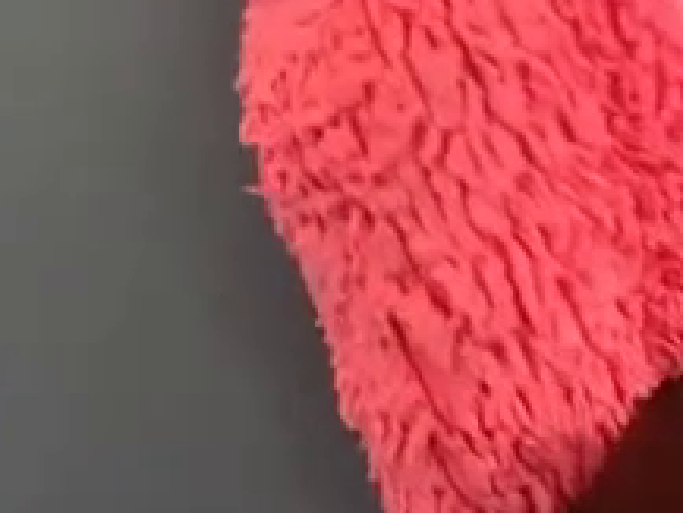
Tell me the distance between pixel 269,417 and pixel 388,347. Give it in cm. Answer: Around 2.9 cm
Tell me the distance between pixel 64,448 and pixel 155,457. Give it in cm. Answer: Around 1.0 cm
Tell me the distance between pixel 527,379 and pixel 637,4. Give it in cm. Answer: Around 4.0 cm
What depth does the camera see pixel 388,347 at? Give it in cm. Answer: Around 10.6 cm
please estimate depth for pixel 527,379
Give it in cm. Answer: Around 10.1 cm
depth of pixel 155,457 relative to pixel 517,489, how much more
Give it in cm. Answer: Around 2.8 cm
What's the distance to pixel 64,448 from the camera position? Give it in cm. Answer: Around 13.0 cm
From the camera's point of view, is pixel 269,417 or pixel 637,4 farther away? Answer: Pixel 269,417
